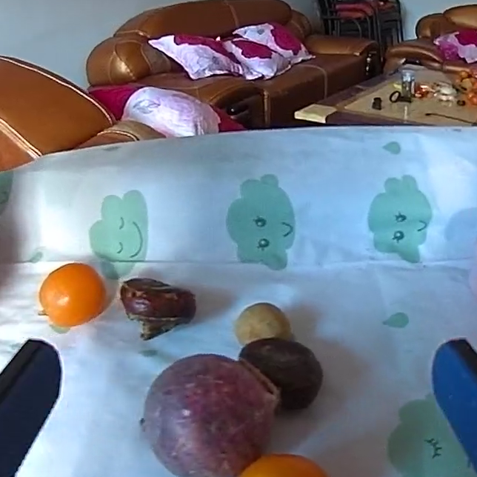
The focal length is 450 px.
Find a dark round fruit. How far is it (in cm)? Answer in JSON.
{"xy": [284, 372], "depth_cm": 18.4}
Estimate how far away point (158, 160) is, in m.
0.317
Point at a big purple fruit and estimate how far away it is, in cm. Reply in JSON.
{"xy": [210, 418], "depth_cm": 14.3}
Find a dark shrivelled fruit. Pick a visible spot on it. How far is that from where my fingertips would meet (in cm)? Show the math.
Where the fingertips would meet: pixel (243, 333), depth ≈ 13.1 cm
Dark shrivelled fruit: pixel (156, 304), depth ≈ 22.9 cm
Forward = object depth - fingertip depth = 22.9 - 13.1 = 9.8 cm
Right of the fingertips ≈ -4.5 cm
Down from the fingertips ≈ 1.1 cm
Distance = √(forward² + right² + down²) = √(9.8² + (-4.5)² + 1.1²) = 10.8 cm
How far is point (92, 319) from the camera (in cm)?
25.1
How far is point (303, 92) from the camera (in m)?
2.574
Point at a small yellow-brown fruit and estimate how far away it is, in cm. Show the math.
Pixel: (262, 322)
Edges: (234, 326), (288, 319)
Span in pixels = √((288 - 234)² + (326 - 319)²) = 54 px
Actual span ≈ 2.7 cm
Depth = focal length · actual span / span in pixels = 450 · 2.7 / 54 = 22.5 cm
